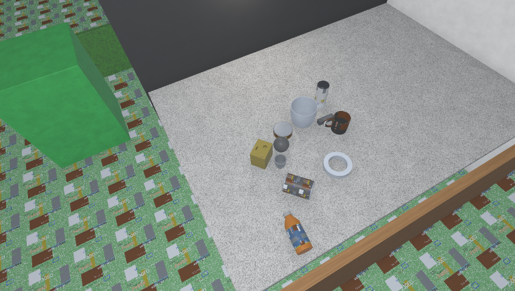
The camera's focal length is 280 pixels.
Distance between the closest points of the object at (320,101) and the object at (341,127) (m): 0.10
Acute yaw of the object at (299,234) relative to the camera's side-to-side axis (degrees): 68
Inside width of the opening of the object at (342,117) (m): 0.07
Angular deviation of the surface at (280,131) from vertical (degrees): 88
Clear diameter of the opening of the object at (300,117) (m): 0.11
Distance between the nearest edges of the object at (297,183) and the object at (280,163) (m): 0.04
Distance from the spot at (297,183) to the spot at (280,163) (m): 0.12
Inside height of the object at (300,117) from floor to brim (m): 0.09
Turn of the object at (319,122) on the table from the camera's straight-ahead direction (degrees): 67
